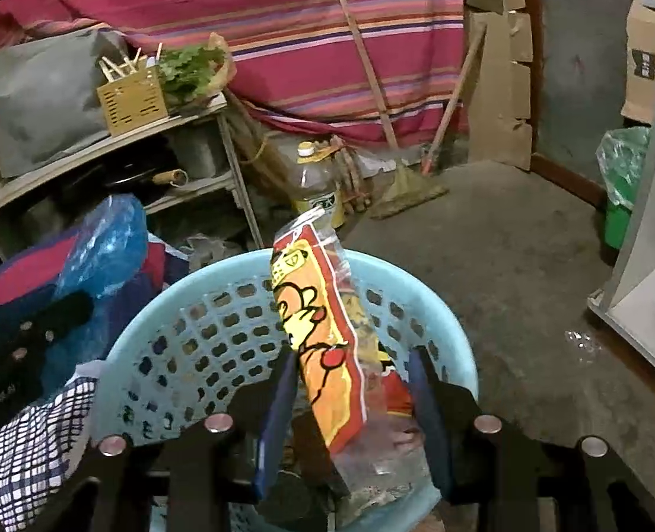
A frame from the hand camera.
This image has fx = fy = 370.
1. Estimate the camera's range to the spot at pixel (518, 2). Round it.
101 centimetres
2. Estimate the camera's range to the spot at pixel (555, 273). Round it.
91 centimetres
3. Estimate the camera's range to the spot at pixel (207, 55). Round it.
84 centimetres
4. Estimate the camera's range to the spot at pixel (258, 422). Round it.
8 centimetres
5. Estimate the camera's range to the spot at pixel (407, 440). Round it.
10 centimetres
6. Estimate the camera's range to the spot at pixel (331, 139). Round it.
126 centimetres
